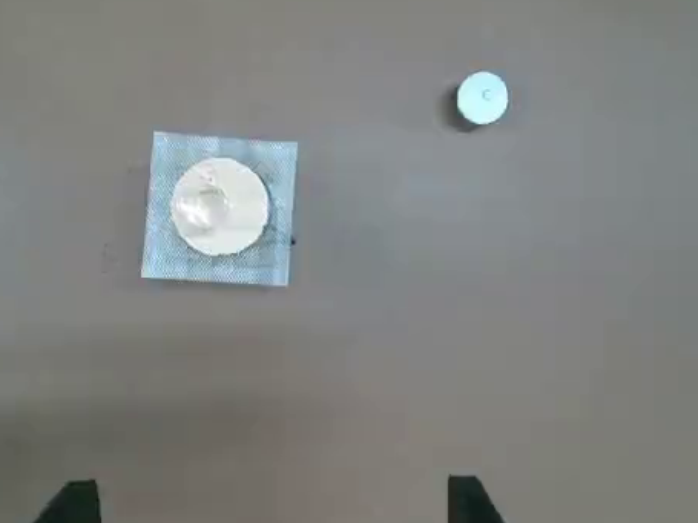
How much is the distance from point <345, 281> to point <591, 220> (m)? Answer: I get 0.275m.
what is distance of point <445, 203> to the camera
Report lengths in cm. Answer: Somewhere near 65.1cm.
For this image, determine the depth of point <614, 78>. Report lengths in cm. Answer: Close to 66.1cm.
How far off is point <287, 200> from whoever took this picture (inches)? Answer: 20.5in, roughly.
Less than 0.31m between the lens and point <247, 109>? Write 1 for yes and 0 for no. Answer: 0
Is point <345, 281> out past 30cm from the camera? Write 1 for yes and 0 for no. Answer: 1
